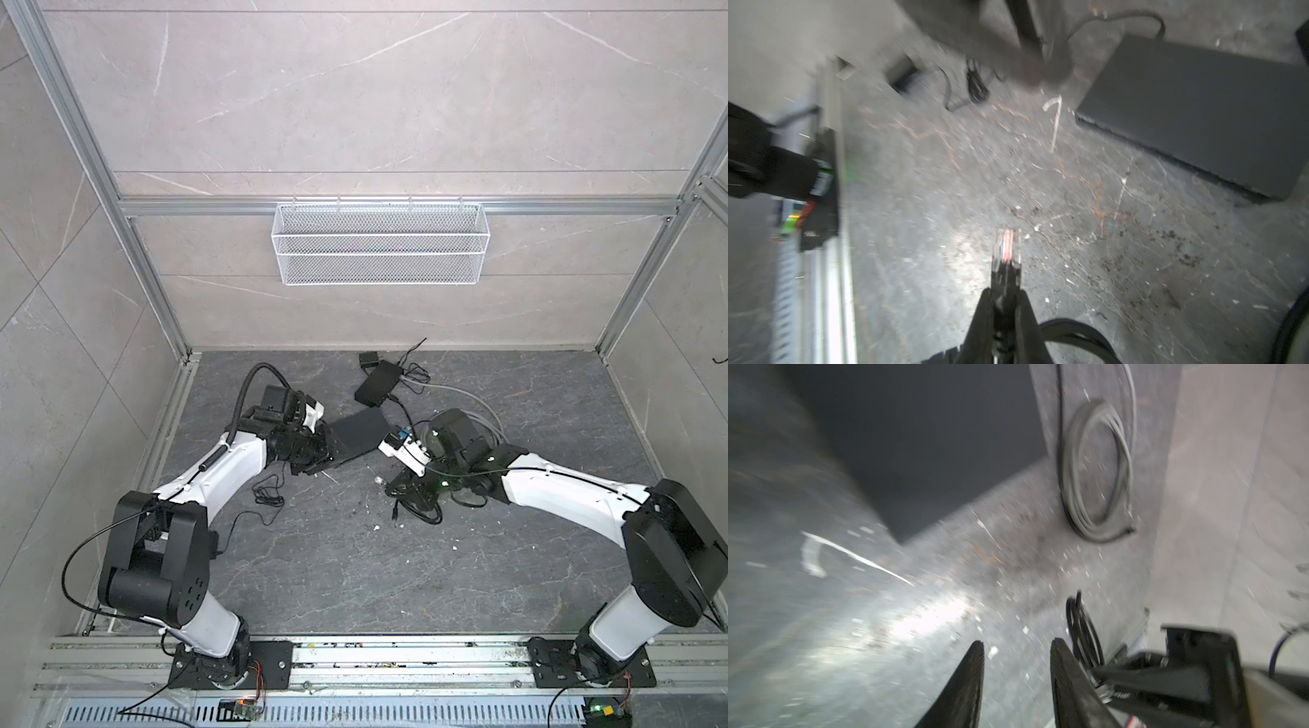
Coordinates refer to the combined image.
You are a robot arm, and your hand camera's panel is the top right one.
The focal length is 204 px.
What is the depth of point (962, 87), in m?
0.304
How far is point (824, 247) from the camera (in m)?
0.290
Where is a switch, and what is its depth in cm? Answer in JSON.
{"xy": [1199, 110], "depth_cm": 17.1}
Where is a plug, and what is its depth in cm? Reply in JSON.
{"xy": [1007, 247], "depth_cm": 8.7}
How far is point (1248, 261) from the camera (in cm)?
15.1
